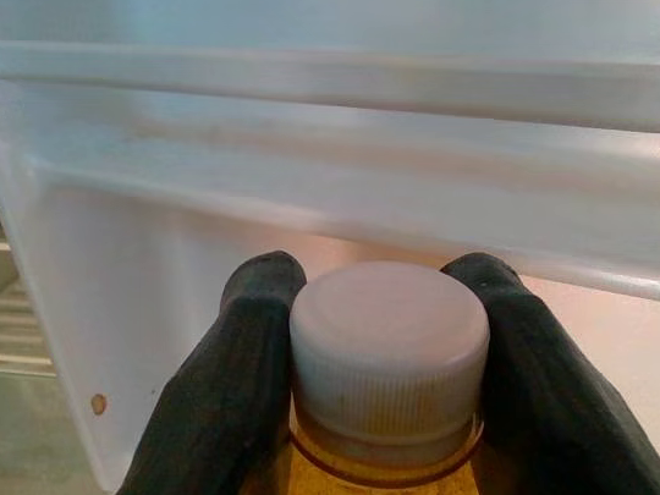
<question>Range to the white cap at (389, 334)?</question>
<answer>Depth: 65 millimetres.</answer>
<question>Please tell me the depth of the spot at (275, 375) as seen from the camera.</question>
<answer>It's roughly 62 millimetres from the lens.</answer>
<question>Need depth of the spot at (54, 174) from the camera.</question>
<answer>197 millimetres from the camera.</answer>
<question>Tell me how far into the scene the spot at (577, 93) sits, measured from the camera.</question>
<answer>It's 96 millimetres away.</answer>
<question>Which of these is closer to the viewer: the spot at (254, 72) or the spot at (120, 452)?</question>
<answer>The spot at (254, 72), I think.</answer>
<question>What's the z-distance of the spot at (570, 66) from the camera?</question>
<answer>Estimated at 96 millimetres.</answer>
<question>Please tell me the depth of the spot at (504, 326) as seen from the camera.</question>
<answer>Roughly 69 millimetres from the viewpoint.</answer>
